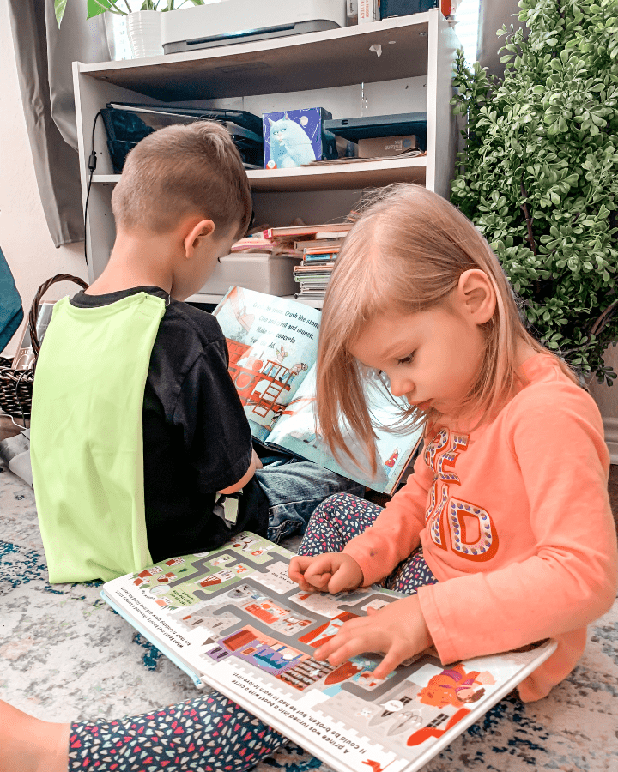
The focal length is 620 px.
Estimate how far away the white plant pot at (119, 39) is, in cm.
203.7
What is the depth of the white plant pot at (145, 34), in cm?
166.3
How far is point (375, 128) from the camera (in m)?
1.385
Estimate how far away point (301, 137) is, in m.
1.509
